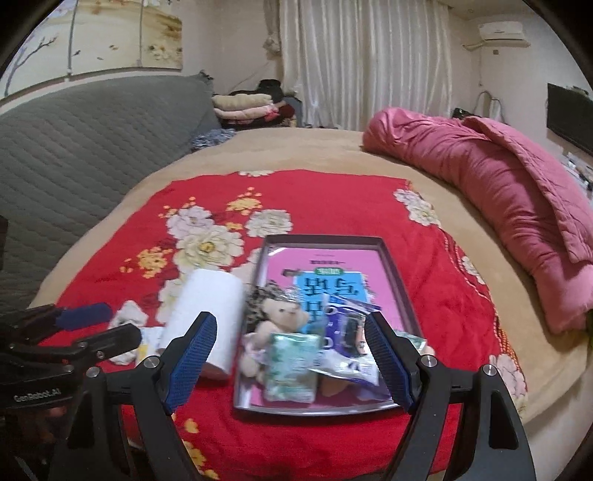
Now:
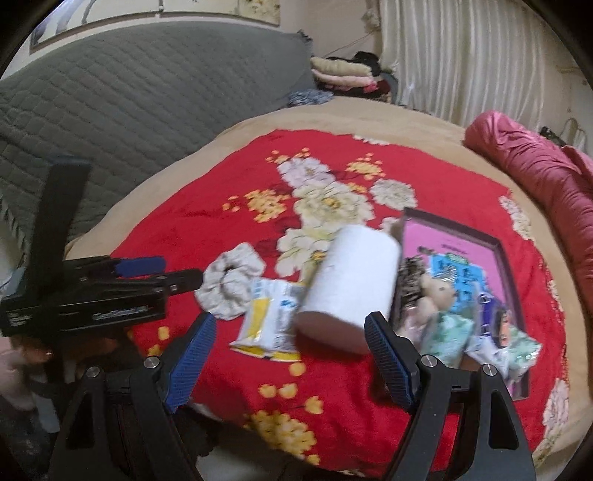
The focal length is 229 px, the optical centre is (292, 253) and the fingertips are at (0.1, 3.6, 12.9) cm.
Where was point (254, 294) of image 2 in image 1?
[140, 342]
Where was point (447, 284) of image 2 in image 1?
[289, 304]
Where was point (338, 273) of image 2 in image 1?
[178, 314]
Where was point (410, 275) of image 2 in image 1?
[254, 302]
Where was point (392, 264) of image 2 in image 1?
[230, 298]
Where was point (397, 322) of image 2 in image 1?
[244, 348]
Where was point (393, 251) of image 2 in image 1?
[234, 285]
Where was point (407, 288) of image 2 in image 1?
[251, 316]
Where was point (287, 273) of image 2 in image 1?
[164, 319]
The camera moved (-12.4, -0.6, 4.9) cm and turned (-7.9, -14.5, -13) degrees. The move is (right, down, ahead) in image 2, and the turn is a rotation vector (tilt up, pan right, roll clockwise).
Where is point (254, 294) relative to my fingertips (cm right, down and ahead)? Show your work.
Same point in image 1: (140, 342)
Lens distortion: too large to triangulate
Estimated depth ~ 28.0 cm
Right of the camera ~ -4.7 cm
Down from the camera ~ 5.2 cm
Offset = (right, down, depth) - fingertips = (-4.7, 5.2, 28.0) - (0.1, 3.6, 12.9) = (-4.8, 1.6, 15.1) cm
Would closing now pinch that exact spot? no
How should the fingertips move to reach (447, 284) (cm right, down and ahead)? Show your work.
Same point in image 1: (289, 304)
Lens distortion: too large to triangulate
Estimated depth ~ 21.8 cm
Right of the camera ~ 17.8 cm
Down from the camera ~ 3.6 cm
Offset = (right, down, depth) - fingertips = (17.8, 3.6, 21.8) - (0.1, 3.6, 12.9) = (17.7, 0.0, 8.9) cm
Would closing now pinch that exact spot? no
